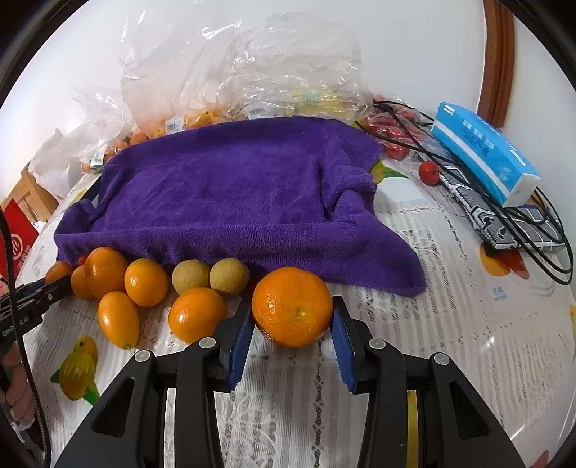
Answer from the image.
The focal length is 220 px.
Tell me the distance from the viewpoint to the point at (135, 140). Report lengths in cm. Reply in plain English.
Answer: Roughly 32.9 centimeters.
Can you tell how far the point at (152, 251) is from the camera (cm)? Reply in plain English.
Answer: The camera is 13.7 centimeters from the point at (152, 251).
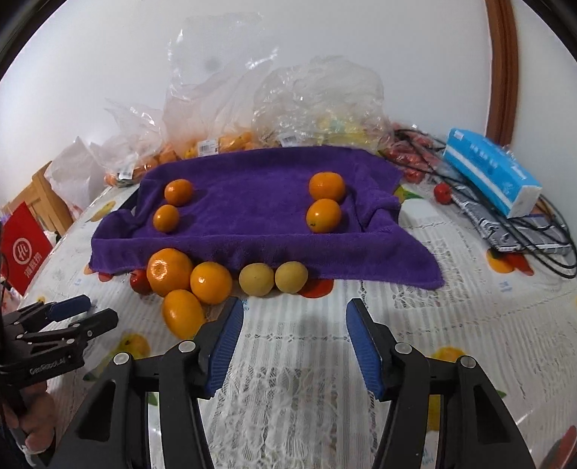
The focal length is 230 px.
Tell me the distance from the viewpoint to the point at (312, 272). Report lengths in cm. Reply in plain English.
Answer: Roughly 18.4 centimeters.
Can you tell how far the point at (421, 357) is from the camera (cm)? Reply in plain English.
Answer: The camera is 6.4 centimeters from the point at (421, 357).
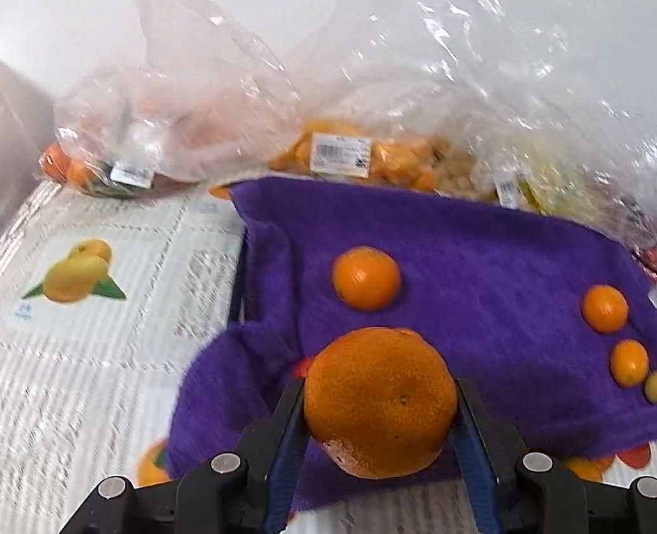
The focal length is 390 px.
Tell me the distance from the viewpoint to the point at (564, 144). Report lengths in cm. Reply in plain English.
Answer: Roughly 28.3 centimeters.
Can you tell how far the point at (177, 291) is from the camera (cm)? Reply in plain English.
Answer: The camera is 24.7 centimeters from the point at (177, 291).
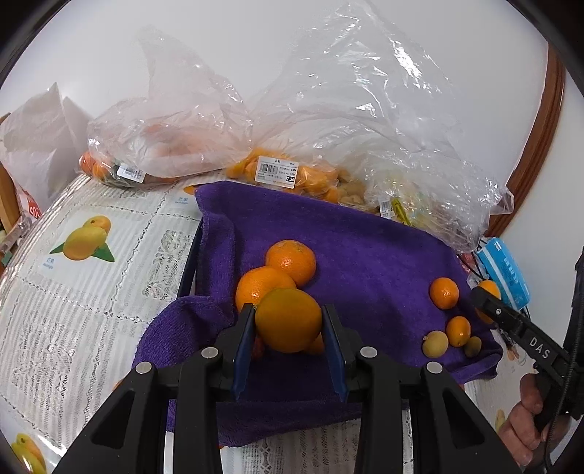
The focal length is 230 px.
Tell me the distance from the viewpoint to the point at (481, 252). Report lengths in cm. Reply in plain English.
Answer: Roughly 33.3 centimeters.
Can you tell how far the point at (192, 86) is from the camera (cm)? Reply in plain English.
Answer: The camera is 14.7 centimeters from the point at (192, 86).
